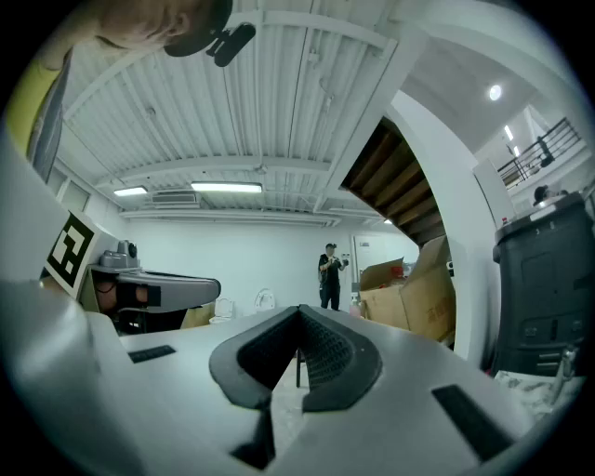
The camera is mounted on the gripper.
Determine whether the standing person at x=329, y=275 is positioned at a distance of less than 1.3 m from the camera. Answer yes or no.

no

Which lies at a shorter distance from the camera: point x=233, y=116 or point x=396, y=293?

point x=396, y=293

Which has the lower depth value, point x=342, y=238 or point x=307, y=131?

point x=307, y=131

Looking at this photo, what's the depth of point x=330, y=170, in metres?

about 1.89 m

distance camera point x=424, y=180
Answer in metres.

about 1.43 m

